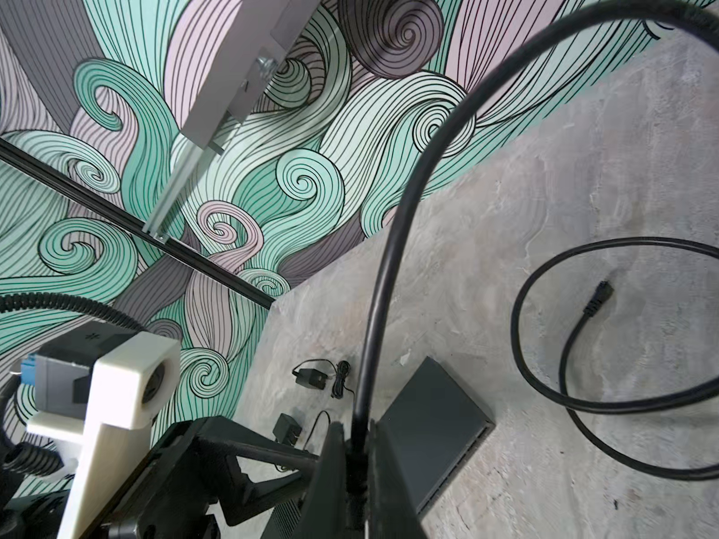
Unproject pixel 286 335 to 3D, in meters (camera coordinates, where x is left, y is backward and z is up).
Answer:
(0.184, -0.773, -0.158)

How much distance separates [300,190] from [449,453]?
0.56 m

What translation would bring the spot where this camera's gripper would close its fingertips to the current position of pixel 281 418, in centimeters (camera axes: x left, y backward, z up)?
(13.9, -46.2, -20.7)

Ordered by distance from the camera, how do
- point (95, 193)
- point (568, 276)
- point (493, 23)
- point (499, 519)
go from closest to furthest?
point (499, 519)
point (568, 276)
point (493, 23)
point (95, 193)

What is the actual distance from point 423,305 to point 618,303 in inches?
9.17

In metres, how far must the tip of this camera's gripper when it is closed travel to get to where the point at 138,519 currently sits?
0.12

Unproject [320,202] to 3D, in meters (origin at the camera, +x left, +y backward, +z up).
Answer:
(0.089, -0.698, 0.144)

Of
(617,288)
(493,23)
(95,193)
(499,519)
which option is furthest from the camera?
(95,193)

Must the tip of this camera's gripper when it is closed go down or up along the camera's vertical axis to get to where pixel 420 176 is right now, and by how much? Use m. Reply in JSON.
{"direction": "up", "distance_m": 0.074}

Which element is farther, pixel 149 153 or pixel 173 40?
pixel 149 153

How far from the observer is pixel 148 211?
2.560ft

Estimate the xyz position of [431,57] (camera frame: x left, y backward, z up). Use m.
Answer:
(-0.111, -0.465, 0.307)

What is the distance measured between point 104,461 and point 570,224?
442 millimetres

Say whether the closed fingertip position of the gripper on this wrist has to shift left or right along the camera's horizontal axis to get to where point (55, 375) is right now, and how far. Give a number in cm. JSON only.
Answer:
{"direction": "left", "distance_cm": 12.6}

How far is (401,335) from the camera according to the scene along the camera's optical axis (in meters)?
0.47

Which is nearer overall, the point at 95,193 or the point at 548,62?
the point at 548,62

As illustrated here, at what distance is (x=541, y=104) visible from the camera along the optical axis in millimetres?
484

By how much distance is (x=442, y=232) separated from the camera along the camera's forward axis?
0.52 m

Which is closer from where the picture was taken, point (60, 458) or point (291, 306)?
point (60, 458)

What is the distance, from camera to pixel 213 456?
0.19 m

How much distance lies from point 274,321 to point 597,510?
0.77 m

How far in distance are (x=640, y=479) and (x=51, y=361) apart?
35.7cm

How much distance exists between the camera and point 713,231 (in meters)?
0.26

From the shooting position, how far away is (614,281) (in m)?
0.29

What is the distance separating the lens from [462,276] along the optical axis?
437 mm

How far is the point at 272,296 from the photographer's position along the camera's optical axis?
1016 mm

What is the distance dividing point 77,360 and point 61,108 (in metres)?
0.76
